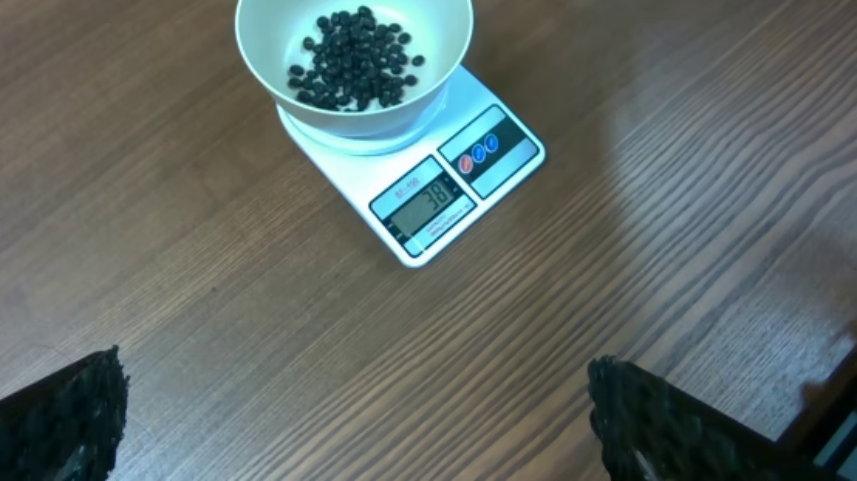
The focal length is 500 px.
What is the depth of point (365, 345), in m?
0.373
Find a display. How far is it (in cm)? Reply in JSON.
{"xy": [435, 197], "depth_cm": 39.2}
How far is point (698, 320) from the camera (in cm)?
37.7
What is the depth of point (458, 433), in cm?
35.2
